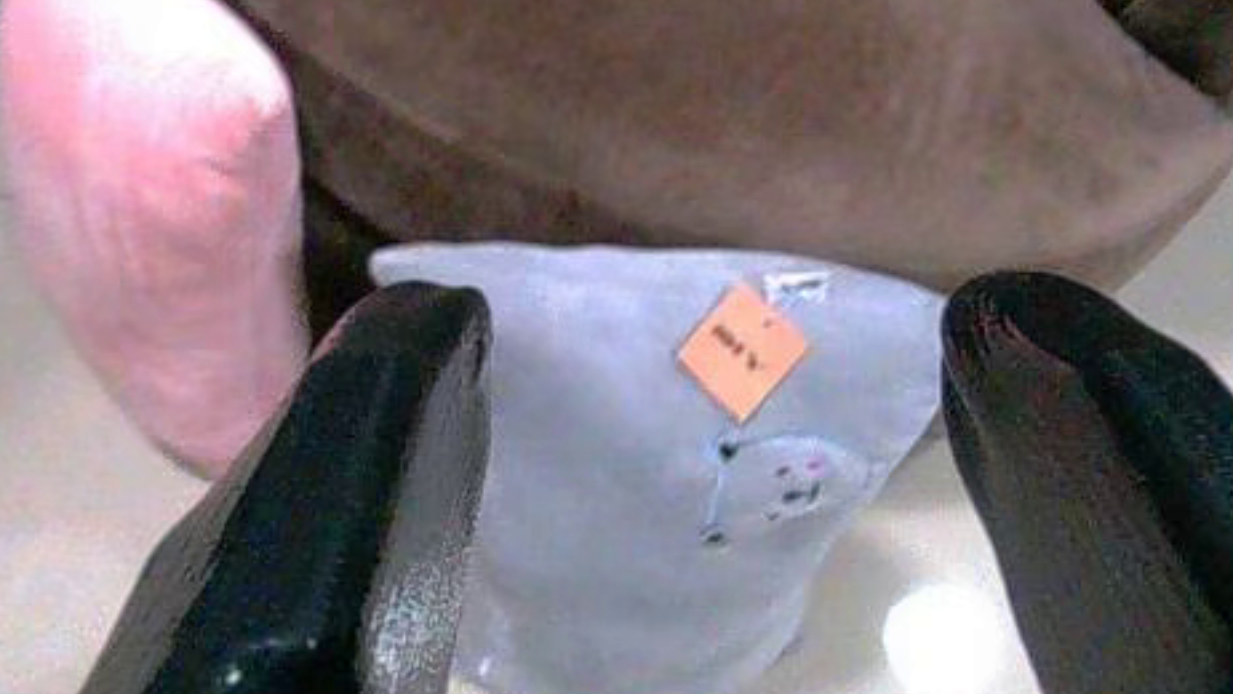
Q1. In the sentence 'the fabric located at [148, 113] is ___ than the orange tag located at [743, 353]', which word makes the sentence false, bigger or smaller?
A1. smaller

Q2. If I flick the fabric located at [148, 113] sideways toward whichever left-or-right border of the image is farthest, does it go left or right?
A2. right

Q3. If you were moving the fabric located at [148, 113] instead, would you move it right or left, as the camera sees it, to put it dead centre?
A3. right

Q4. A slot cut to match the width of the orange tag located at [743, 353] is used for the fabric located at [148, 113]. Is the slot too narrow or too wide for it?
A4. too narrow

